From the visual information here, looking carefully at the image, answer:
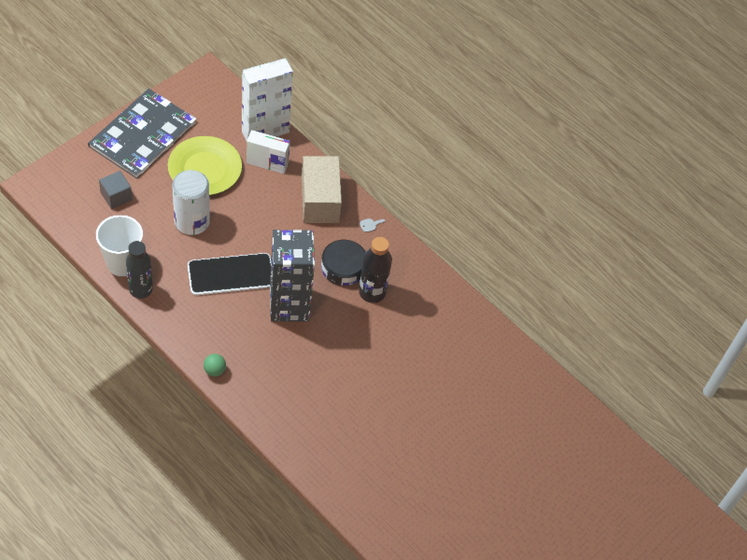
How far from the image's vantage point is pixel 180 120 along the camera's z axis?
2.72 m

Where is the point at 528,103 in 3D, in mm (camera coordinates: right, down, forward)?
(424, -486, 3815)

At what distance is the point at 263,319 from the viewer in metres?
2.51

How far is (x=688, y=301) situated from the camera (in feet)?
11.51

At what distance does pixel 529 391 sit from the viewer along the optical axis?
248.0cm

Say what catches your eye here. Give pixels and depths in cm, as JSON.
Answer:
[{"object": "phone", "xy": [230, 273], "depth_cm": 254.7}, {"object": "bottle", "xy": [375, 272], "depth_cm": 246.2}]

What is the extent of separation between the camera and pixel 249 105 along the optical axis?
2.62 m

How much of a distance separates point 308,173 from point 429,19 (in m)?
1.47

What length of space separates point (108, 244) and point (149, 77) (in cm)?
131.9

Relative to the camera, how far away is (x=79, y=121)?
3645mm

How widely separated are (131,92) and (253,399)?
153.6 cm

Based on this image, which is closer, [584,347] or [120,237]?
[120,237]

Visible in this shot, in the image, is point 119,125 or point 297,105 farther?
point 297,105

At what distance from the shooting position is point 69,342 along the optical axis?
329.2 cm

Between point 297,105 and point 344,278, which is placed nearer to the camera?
point 344,278

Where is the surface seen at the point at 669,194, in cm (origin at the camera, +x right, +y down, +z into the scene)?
(78.7, -22.7, 368.8)

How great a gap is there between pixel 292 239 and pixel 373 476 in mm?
427

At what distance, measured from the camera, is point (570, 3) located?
403.3 cm
